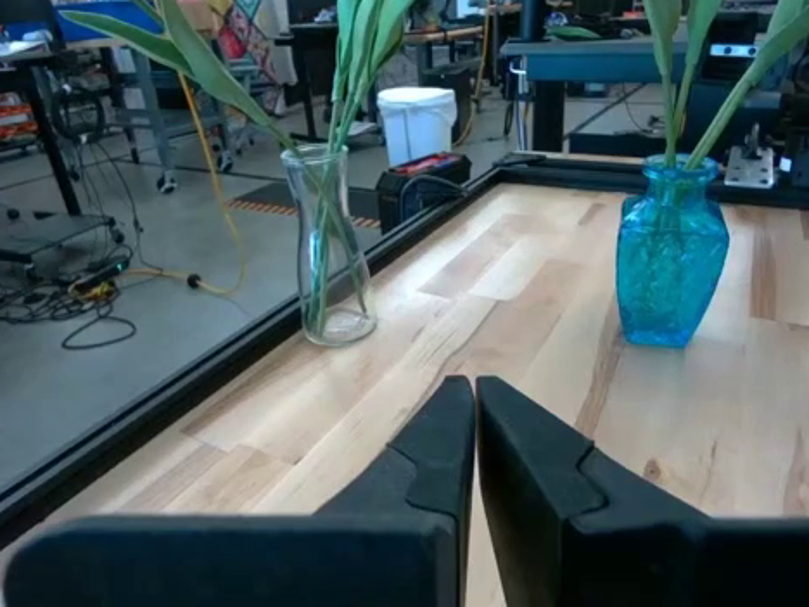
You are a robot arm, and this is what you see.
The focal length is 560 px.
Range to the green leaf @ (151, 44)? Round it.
28 cm from the camera.
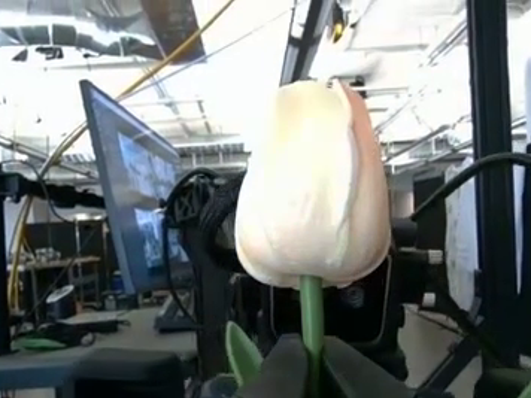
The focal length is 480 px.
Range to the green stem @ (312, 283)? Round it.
10 cm from the camera.
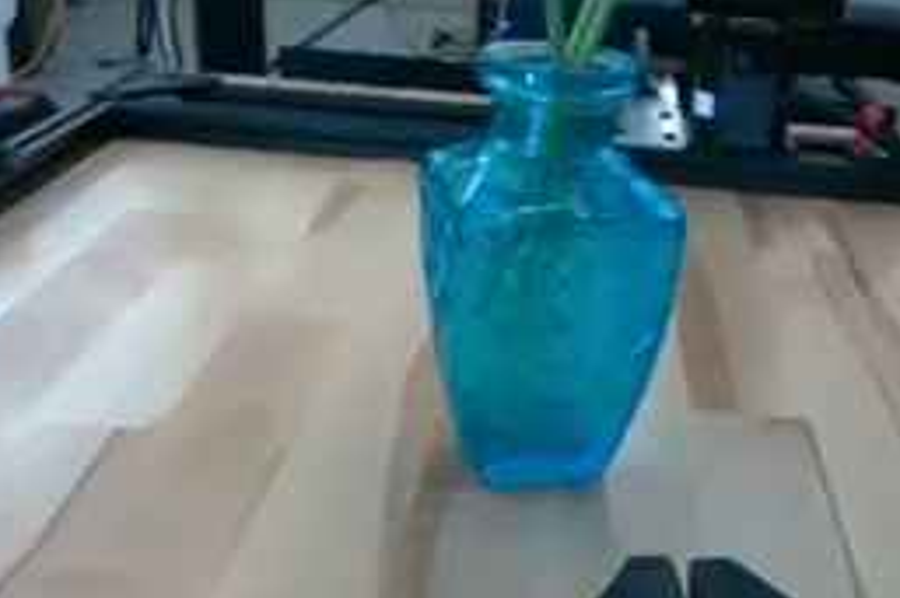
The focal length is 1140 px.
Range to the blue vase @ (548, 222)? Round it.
30 cm from the camera.
